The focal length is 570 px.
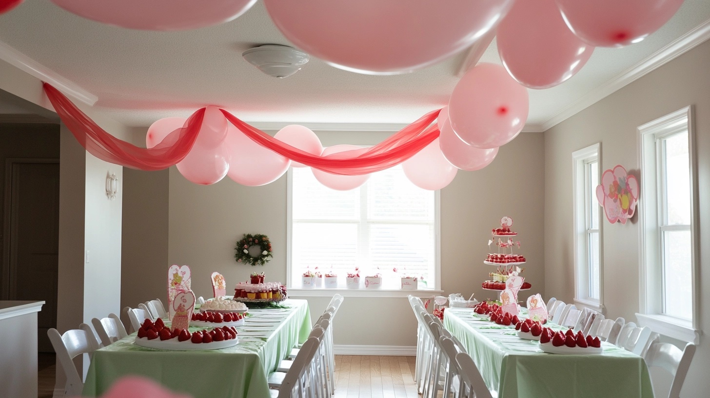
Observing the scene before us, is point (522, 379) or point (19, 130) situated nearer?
point (522, 379)

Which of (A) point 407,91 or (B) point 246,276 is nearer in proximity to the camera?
(A) point 407,91

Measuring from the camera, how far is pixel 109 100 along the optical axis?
5531 mm

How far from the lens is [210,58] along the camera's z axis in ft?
13.6

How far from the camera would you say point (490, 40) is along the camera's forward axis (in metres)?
3.60

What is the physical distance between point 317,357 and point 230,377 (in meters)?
1.02

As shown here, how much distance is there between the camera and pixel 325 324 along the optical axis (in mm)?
3941

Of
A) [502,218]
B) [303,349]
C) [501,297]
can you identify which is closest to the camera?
[303,349]

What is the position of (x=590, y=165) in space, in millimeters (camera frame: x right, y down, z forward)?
(2354, -338, 5707)

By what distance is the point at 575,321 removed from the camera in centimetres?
457

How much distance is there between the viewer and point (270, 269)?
22.5 ft

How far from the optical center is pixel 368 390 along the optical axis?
5172mm

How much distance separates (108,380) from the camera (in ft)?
10.1

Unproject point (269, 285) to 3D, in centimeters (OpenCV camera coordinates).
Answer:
(-79, 80, 528)

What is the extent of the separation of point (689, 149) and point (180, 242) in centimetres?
545

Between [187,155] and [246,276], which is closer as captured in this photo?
[187,155]

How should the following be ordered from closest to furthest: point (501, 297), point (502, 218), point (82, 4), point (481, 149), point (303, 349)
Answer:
1. point (82, 4)
2. point (303, 349)
3. point (481, 149)
4. point (501, 297)
5. point (502, 218)

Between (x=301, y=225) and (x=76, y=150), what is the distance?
8.76ft

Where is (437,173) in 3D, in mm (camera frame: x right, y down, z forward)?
(689, -211, 4793)

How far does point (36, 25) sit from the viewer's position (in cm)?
352

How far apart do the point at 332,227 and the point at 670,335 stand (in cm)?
397

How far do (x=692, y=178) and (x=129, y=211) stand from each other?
20.2 ft

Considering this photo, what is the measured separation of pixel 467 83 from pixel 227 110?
3481mm
